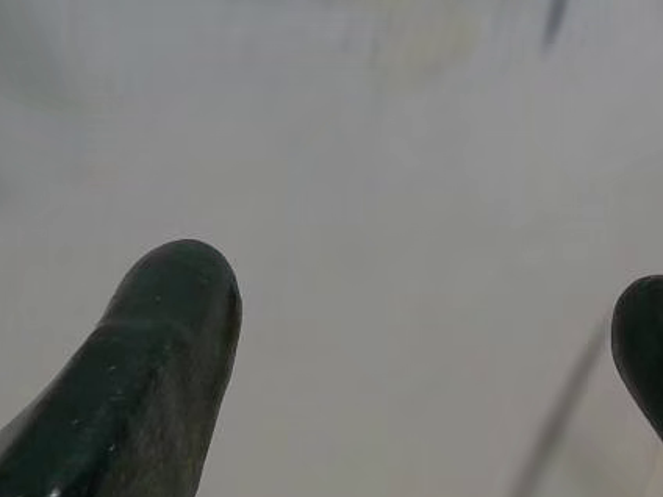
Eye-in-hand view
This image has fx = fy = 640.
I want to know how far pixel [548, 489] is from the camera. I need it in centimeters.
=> 42.2 centimeters
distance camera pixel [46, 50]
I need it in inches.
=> 6.3 inches
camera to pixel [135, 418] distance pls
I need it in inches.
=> 2.5 inches
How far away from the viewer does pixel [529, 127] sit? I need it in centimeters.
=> 24.2 centimeters
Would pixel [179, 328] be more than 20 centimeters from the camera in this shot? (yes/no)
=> No
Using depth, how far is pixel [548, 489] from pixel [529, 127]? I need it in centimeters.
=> 28.9 centimeters
